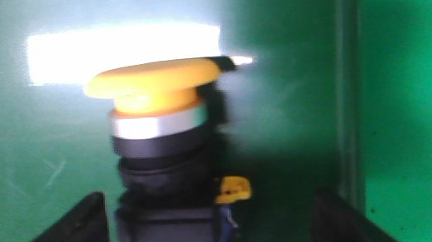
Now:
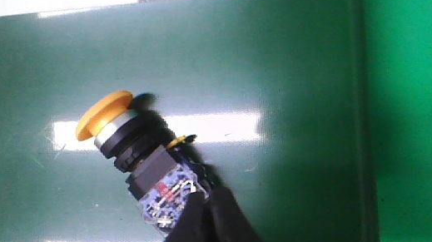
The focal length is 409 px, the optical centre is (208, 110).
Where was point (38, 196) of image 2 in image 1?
out of view
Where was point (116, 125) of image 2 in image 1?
moved
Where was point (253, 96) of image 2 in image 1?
hidden
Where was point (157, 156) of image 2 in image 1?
moved
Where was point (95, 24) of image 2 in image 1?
out of view
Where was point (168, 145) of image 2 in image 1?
moved
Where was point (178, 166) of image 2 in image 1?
moved
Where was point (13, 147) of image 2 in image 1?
out of view
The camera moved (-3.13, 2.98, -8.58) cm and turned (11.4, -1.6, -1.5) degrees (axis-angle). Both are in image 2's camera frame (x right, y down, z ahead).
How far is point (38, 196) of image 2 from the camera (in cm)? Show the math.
In image 1: out of view, so can't triangulate
Depth ≈ 25.0 cm
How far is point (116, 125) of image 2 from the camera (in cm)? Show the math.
In image 1: it moved, so can't triangulate
Depth ≈ 21.8 cm
